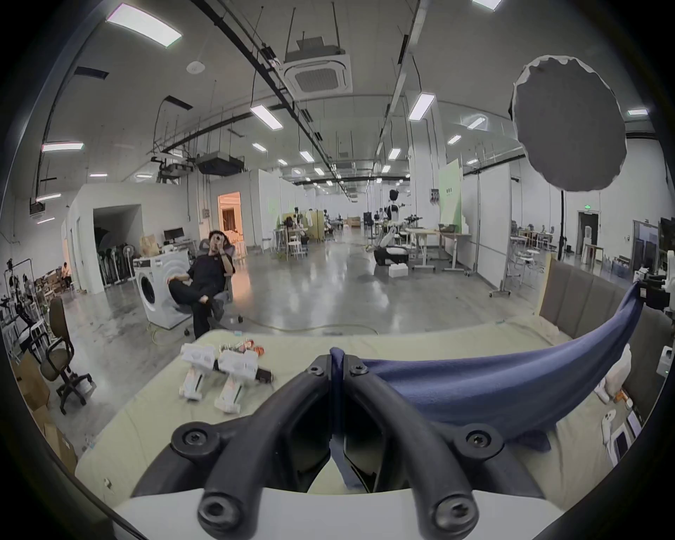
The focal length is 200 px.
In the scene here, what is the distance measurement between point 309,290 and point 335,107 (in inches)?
220.39

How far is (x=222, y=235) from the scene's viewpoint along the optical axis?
182.1 centimetres

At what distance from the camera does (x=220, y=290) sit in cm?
165.5

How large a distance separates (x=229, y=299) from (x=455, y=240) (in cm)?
388.2

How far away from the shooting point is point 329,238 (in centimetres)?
676.9

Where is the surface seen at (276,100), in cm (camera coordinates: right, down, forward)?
(-136.5, -376.1, 319.7)

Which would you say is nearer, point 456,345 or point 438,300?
point 456,345

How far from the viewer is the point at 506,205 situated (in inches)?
74.54

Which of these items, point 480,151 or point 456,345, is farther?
point 480,151

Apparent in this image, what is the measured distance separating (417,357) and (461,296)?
2076mm

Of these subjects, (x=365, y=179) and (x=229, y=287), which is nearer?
(x=229, y=287)

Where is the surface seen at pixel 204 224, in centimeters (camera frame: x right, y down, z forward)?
(-486.3, -168.7, 609.3)

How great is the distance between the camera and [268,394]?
0.565 metres

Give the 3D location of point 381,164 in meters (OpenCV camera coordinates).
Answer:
(1.550, -3.822, 6.407)

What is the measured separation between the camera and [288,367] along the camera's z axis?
70.8 cm

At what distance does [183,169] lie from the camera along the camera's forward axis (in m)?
4.822

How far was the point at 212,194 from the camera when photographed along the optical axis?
604.3 cm

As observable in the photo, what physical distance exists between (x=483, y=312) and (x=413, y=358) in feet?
5.662

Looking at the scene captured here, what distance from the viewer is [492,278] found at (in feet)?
7.888

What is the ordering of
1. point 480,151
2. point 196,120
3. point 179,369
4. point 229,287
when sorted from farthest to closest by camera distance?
point 480,151 → point 196,120 → point 229,287 → point 179,369

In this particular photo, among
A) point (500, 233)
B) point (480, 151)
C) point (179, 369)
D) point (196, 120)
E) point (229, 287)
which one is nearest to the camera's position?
point (179, 369)

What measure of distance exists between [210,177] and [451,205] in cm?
779.8

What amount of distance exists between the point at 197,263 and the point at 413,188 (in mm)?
5543
